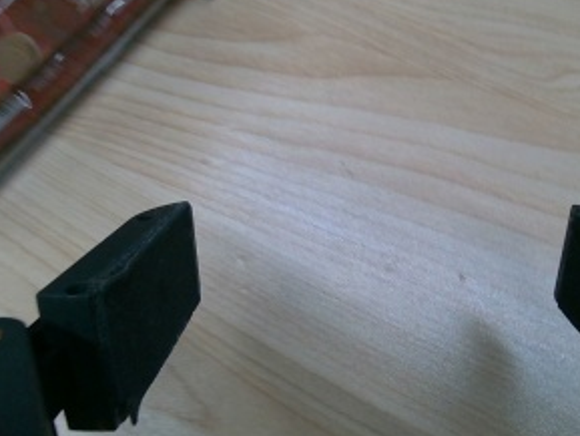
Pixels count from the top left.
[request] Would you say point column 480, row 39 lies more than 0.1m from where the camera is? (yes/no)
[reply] yes
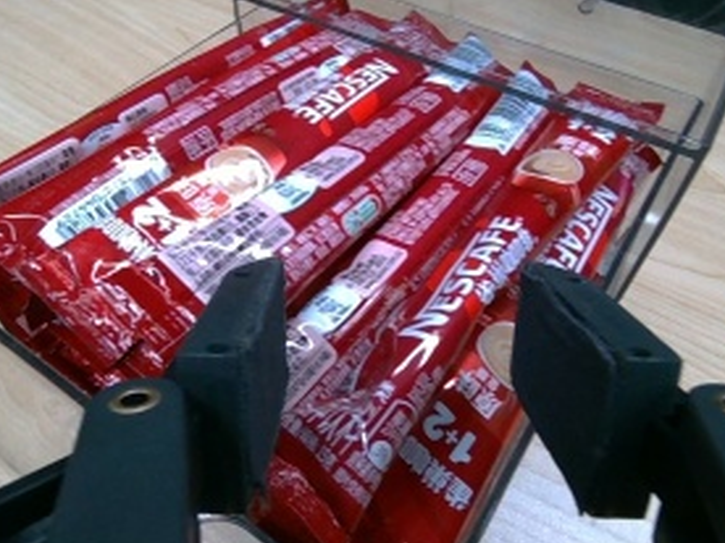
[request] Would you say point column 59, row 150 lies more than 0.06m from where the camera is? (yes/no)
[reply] yes
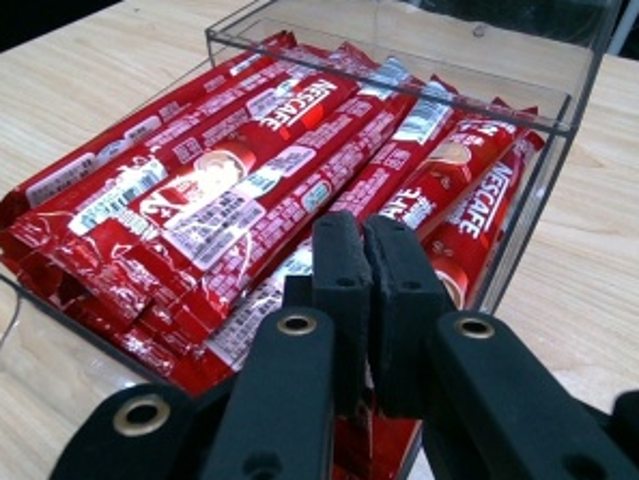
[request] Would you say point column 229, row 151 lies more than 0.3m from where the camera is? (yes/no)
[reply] no
